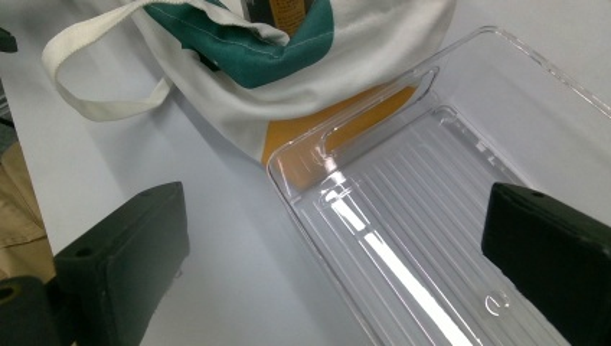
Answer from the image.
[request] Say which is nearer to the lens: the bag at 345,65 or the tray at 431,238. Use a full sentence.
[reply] Of the bag at 345,65 and the tray at 431,238, the one in front from the camera's view is the bag.
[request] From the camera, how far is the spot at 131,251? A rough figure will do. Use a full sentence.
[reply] Relative to the camera, the spot at 131,251 sits at a depth of 0.07 metres.
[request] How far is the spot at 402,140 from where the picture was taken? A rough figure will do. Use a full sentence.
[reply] The spot at 402,140 lies at roughly 0.24 metres from the camera.
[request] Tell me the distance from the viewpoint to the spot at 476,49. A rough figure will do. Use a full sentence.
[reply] The spot at 476,49 appears at a camera distance of 0.27 metres.
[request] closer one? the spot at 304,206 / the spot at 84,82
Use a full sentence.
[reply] Of the spot at 304,206 and the spot at 84,82, the shallower in depth is the spot at 304,206.
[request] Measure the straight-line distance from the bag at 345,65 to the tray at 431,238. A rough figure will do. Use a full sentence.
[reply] The 3D distance between the bag at 345,65 and the tray at 431,238 comes to 0.12 metres.
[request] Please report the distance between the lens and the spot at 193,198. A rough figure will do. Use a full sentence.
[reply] The image puts the spot at 193,198 at a depth of 0.23 metres.
